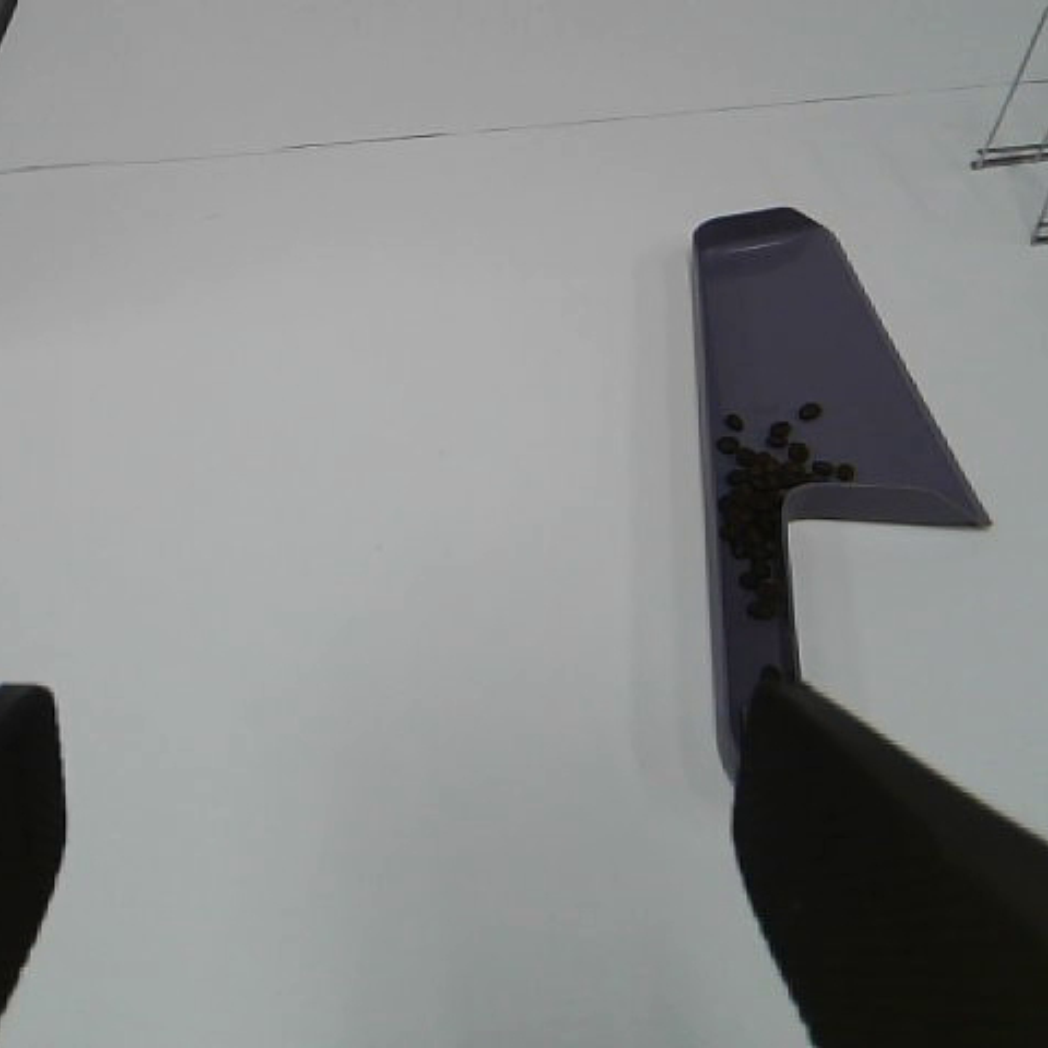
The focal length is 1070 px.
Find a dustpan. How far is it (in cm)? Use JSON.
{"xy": [798, 372], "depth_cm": 54.3}
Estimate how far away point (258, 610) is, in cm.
46.4
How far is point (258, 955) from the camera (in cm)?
36.7
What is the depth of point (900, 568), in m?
0.463
